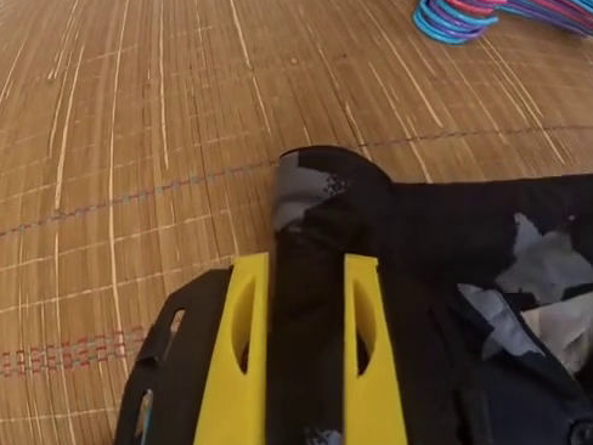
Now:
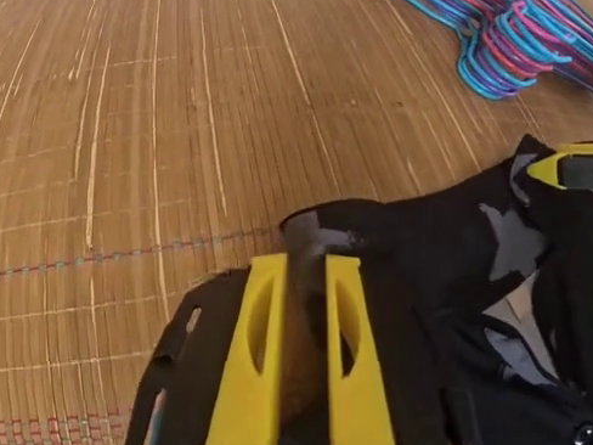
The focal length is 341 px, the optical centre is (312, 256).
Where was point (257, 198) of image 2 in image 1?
[194, 153]
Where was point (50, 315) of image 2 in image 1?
[24, 265]
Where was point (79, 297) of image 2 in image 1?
[46, 249]
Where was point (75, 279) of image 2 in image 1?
[45, 234]
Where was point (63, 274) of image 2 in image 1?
[36, 231]
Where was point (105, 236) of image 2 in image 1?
[69, 198]
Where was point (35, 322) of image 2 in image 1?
[13, 273]
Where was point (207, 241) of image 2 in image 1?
[150, 192]
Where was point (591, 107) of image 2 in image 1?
[580, 50]
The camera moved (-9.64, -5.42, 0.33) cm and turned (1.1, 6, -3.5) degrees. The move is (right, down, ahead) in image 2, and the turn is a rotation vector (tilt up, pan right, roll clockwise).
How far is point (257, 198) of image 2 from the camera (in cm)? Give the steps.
In image 1: (194, 153)
Lens distortion: too large to triangulate
Estimated depth ≈ 31.5 cm
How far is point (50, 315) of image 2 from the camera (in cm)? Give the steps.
In image 1: (24, 265)
Lens distortion: too large to triangulate
Estimated depth ≈ 23.9 cm
